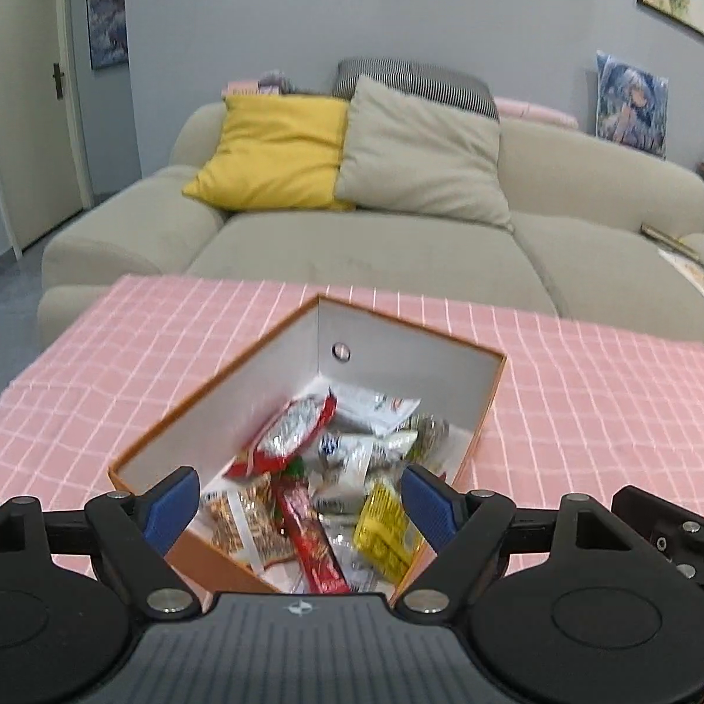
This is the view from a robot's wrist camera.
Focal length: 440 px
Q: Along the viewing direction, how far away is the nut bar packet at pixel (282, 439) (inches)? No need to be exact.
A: 15 in.
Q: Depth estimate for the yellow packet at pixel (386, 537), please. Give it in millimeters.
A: Estimated at 307 mm.
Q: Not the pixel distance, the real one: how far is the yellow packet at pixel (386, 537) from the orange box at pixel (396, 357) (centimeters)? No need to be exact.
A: Estimated: 21 cm.
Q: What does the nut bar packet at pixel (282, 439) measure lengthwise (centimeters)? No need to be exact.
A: Best guess, 11 cm.
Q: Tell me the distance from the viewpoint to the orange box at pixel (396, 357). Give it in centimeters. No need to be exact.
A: About 46 cm.
